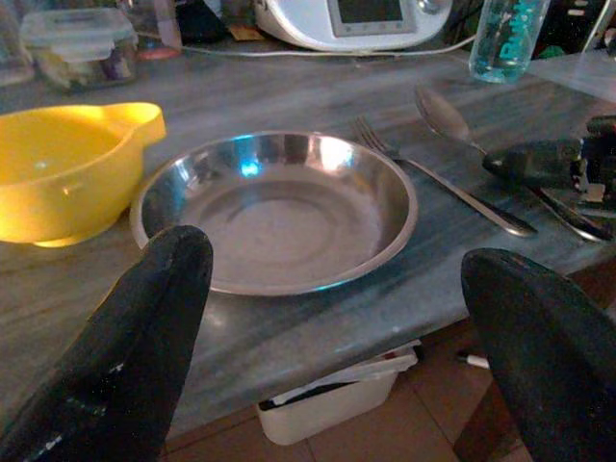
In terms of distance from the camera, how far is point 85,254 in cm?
22.3

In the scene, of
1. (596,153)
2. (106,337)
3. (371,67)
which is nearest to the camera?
(106,337)

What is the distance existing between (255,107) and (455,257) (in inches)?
10.49

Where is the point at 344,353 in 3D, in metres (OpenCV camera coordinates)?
(0.016, 0.059, 0.180)

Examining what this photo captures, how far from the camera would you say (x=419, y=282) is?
0.692 ft

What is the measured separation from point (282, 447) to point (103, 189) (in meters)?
0.78

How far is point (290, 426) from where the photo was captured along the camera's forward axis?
75.6 cm

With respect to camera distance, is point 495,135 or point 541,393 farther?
point 495,135

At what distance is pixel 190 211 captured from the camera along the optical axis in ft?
0.78

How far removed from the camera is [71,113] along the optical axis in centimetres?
25.5

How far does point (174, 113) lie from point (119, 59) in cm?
12.5

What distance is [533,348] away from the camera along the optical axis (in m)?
0.07

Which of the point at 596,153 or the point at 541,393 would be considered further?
the point at 596,153

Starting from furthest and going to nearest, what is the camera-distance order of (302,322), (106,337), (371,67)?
(371,67), (302,322), (106,337)

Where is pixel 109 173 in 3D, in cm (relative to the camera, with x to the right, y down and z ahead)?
(-10.6, -2.8, 20.6)

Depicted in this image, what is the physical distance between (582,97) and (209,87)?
42.4 cm

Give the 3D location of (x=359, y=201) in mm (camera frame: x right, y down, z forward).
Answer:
(33, -17, 256)

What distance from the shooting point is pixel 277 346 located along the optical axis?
7.08 inches

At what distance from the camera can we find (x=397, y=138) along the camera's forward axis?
0.34m

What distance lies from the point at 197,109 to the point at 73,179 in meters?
0.23

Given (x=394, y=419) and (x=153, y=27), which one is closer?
(x=153, y=27)

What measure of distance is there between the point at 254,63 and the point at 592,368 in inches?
21.25

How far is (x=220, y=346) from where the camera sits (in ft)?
0.58
